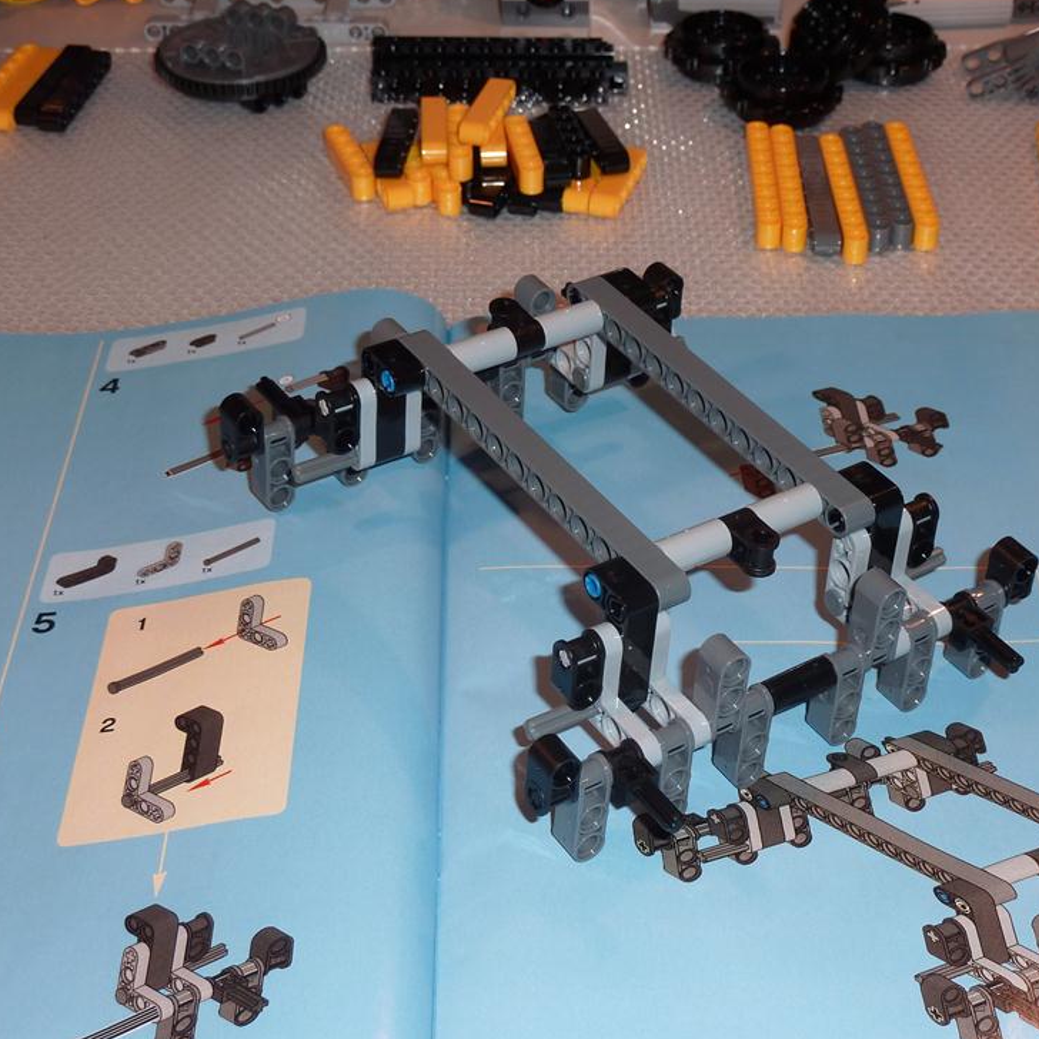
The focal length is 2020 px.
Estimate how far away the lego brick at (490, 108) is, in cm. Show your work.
Endpoints: (506, 79), (468, 145)
True size ≈ 2.4 cm
Size in pixels = √((506 − 468)² + (145 − 79)²) = 76 px
Depth = focal length × true size ÷ size in pixels = 2020 × 2.4 ÷ 76 = 63.8 cm
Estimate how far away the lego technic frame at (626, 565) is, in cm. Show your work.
Endpoints: (221, 407), (1020, 664)
True size ≈ 18.7 cm
Size in pixels = √((1020 − 221)² + (664 − 407)²) = 839 px
Depth = focal length × true size ÷ size in pixels = 2020 × 18.7 ÷ 839 = 45.0 cm
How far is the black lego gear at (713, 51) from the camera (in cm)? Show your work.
Endpoints: (663, 45), (777, 45)
True size ≈ 4.0 cm
Size in pixels = 777 − 663 = 114 px
Depth = focal length × true size ÷ size in pixels = 2020 × 4.0 ÷ 114 = 70.9 cm
